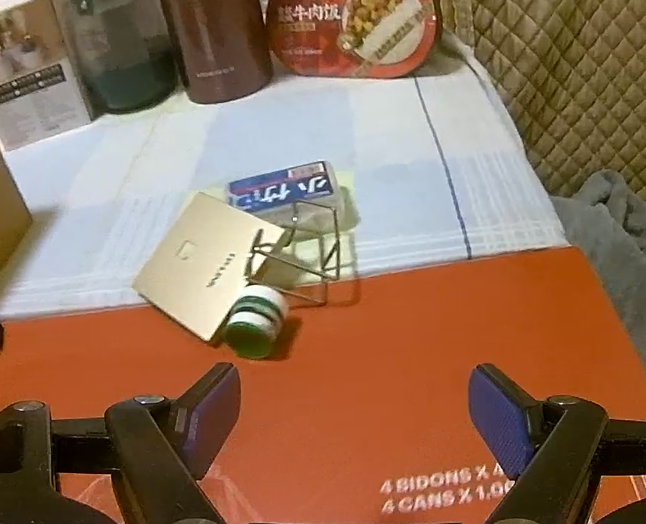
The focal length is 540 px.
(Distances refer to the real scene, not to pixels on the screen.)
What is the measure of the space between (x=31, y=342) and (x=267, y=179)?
0.720ft

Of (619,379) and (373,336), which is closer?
(619,379)

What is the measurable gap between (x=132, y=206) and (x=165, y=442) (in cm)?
42.9

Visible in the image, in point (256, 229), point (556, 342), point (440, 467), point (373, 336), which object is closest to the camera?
point (440, 467)

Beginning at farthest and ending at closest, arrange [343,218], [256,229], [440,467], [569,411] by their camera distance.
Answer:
[343,218], [256,229], [440,467], [569,411]

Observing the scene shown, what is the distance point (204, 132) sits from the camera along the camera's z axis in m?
0.562

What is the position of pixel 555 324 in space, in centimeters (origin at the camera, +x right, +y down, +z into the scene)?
(13.6, 3.8, 30.2)

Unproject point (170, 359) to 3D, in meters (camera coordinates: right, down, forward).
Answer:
(-0.097, 0.062, 0.336)

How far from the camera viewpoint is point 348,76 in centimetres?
60.2

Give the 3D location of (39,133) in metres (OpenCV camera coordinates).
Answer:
(-0.372, -0.163, 0.636)

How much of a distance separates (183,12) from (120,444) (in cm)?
58.0

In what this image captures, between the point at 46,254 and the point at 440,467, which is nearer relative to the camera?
the point at 440,467

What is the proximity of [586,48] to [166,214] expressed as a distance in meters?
0.565

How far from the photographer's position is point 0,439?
75 millimetres

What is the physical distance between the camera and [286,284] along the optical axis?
1.174 ft

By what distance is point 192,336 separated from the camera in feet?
1.142

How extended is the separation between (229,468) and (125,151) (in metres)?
0.408

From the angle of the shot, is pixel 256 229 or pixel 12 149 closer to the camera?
pixel 256 229

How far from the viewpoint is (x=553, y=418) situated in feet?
0.299

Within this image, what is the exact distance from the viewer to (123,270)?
0.409 m

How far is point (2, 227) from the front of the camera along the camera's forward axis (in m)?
0.444

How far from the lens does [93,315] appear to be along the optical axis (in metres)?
0.378

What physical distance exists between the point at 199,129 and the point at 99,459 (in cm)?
52.3
